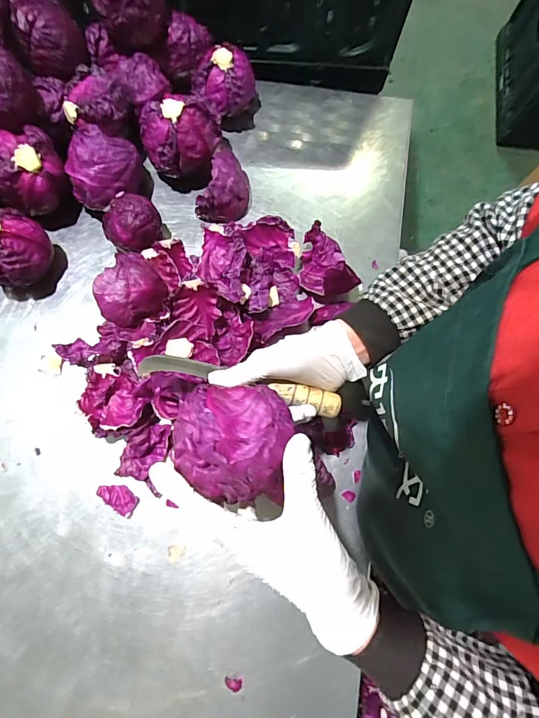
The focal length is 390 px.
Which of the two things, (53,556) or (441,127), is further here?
(441,127)

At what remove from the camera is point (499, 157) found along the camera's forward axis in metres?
1.52

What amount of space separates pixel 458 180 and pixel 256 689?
65.37 inches

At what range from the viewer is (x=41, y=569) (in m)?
0.47

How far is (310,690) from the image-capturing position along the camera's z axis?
459mm

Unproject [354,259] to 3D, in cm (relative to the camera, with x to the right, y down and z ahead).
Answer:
(12.6, -15.5, 59.9)

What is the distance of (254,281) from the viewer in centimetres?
54.7

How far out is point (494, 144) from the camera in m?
1.52

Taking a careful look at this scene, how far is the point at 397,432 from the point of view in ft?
1.05

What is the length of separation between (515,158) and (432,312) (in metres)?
1.55

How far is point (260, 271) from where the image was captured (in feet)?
1.80

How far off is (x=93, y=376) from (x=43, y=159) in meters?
0.31

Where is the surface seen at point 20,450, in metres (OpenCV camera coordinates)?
(-0.339, 0.123, 0.499)

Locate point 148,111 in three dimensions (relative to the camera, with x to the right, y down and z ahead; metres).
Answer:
(-0.174, -0.355, 0.525)

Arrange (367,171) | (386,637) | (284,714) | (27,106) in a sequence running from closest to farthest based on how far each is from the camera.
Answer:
(386,637) → (284,714) → (27,106) → (367,171)

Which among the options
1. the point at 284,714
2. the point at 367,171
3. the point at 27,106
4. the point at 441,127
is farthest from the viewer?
the point at 441,127

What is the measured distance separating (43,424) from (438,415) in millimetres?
490

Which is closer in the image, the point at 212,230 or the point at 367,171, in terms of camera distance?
the point at 212,230

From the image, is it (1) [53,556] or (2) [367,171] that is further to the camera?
(2) [367,171]

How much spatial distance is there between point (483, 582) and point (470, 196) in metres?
1.61

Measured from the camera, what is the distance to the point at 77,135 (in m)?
0.51

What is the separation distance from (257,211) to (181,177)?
0.427 feet

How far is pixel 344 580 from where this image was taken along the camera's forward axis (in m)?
0.28
